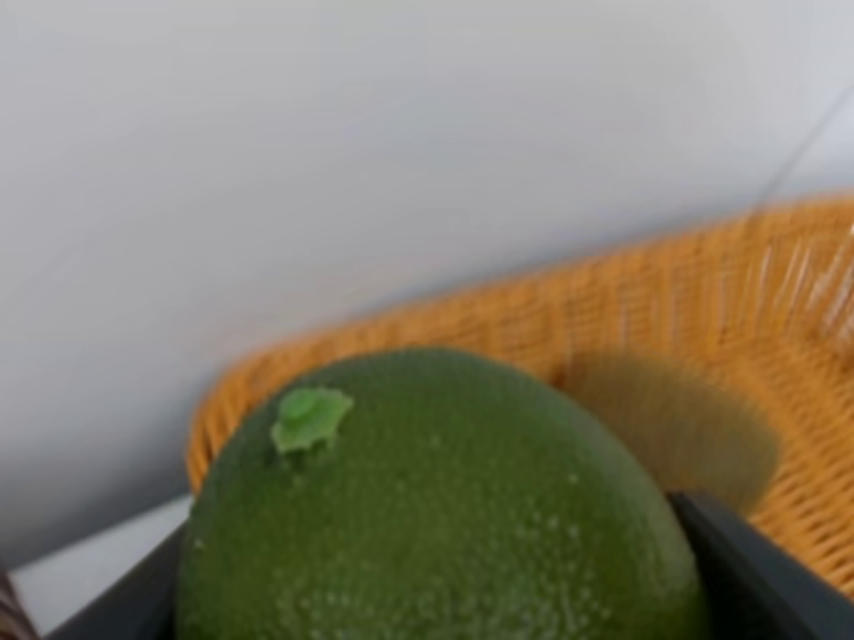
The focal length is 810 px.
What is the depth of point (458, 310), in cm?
32.8
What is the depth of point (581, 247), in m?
0.386
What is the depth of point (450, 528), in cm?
7.6
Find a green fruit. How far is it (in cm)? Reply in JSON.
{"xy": [419, 494], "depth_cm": 7.8}
